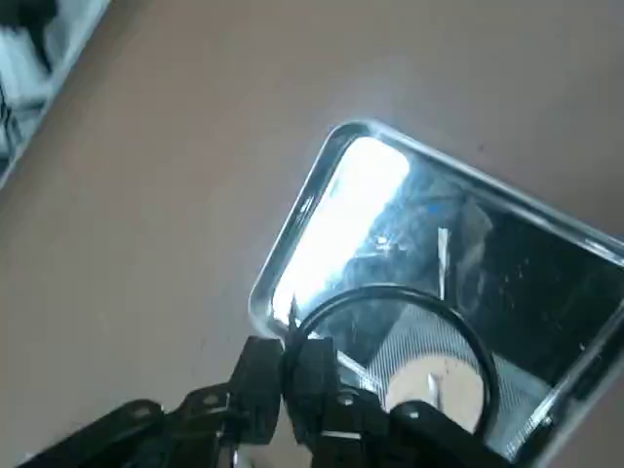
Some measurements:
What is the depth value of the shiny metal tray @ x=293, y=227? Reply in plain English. The estimated depth of the shiny metal tray @ x=293, y=227 from the camera is 13.4 in.
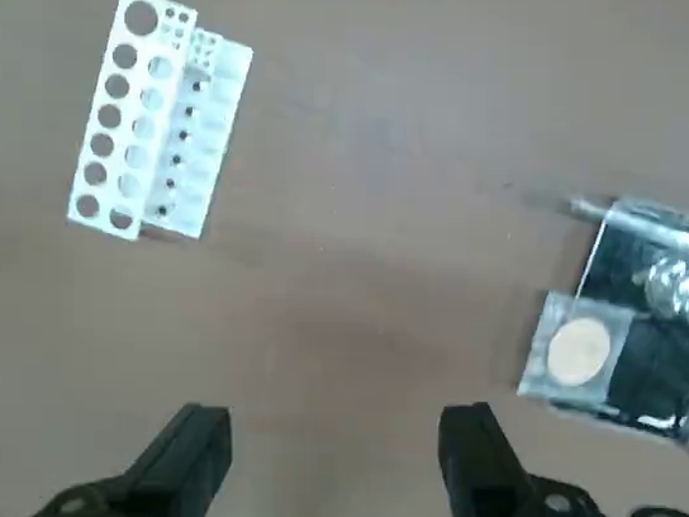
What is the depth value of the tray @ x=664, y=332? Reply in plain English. The estimated depth of the tray @ x=664, y=332 from the camera is 22.2 in.
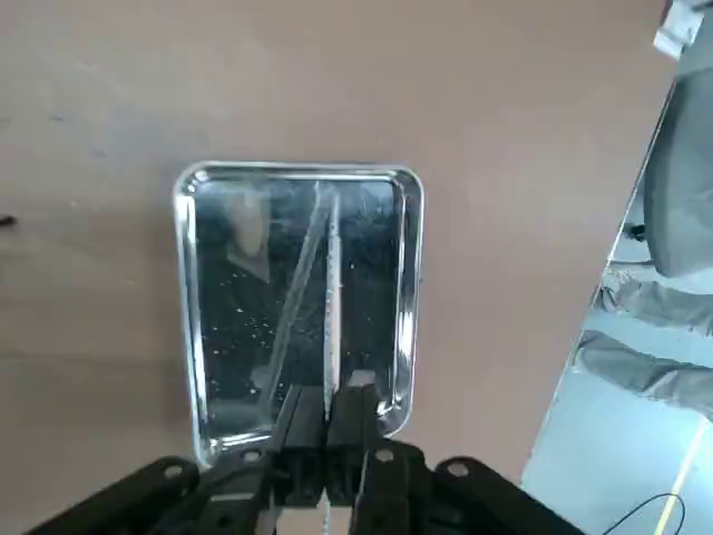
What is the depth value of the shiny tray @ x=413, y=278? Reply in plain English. The estimated depth of the shiny tray @ x=413, y=278 from the camera is 16.5 in.
